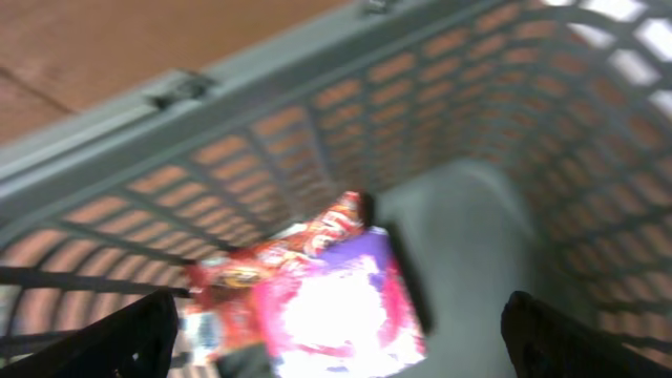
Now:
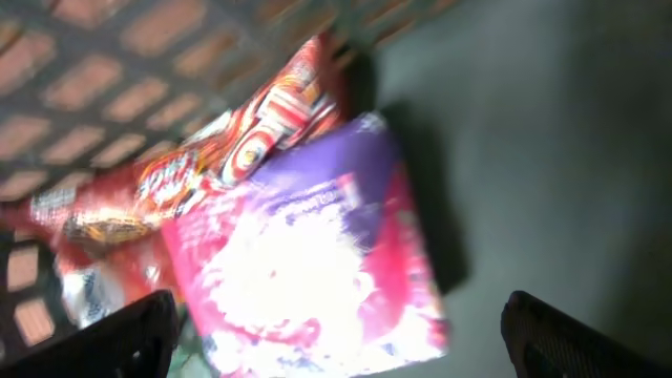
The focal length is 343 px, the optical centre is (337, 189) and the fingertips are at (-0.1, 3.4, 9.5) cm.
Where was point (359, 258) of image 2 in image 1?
[378, 299]
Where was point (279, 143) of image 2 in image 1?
[337, 238]
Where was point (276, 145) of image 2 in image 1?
[336, 239]
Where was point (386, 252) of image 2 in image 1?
[391, 297]
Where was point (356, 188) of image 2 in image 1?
[373, 262]
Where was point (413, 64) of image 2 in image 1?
[394, 204]
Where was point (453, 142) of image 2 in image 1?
[417, 242]
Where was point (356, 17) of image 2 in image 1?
[370, 182]
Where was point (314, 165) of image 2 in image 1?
[352, 251]
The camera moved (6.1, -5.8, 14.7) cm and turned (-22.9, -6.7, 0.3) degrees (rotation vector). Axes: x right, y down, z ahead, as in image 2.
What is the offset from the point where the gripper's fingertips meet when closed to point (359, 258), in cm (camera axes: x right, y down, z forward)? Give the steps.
Match in image 1: (378, 299)
Lens distortion: small
With the camera's turn undone = (378, 299) rotated by (22.9, 6.7, -0.3) degrees = (417, 159)
Disparity in y = 159 - 258 = -99 px
Pixels from centre = 159 - 189 = -30 px
Depth = (focal length * move down - pixels from centre * move ahead) / disparity = (343 * (-5.8) - (-30) * 14.7) / (-99) = (-1989.4 - (-441)) / (-99) = -1548.4 / (-99) = 15.6 cm
Right of the camera = (x - centre x) * depth / focal length = (359 - 337) * 15.6 / 343 = 1.0 cm
Down from the camera = (y - centre y) * depth / focal length = (258 - 189) * 15.6 / 343 = 3.1 cm
From the fingertips = (right, down, depth) - fingertips = (1.0, 3.1, 15.6) - (-0.1, 3.4, 9.5) = (1.1, -0.3, 6.1) cm
Is that point where the fingertips would close? no
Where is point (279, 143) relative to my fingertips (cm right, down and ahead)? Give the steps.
Match in image 1: (337, 238)
Lens distortion: small
With the camera's turn undone = (337, 238) rotated by (22.9, 6.7, -0.3) degrees = (378, 98)
Disparity in x = 378 - 279 = 99 px
Pixels from centre = 378 - 337 = 41 px
Depth = (focal length * move right - pixels from centre * move ahead) / disparity = (343 * 6.1 - 41 * 14.7) / 99 = (2092.3 - 602.7) / 99 = 1489.6 / 99 = 15.0 cm
Right of the camera = (x - centre x) * depth / focal length = (279 - 337) * 15.0 / 343 = -2.5 cm
Down from the camera = (y - centre y) * depth / focal length = (143 - 189) * 15.0 / 343 = -2.0 cm
From the fingertips = (right, down, depth) - fingertips = (-2.5, -2.0, 15.0) - (-0.1, 3.4, 9.5) = (-2.4, -5.4, 5.5) cm
Is that point where the fingertips would close? no
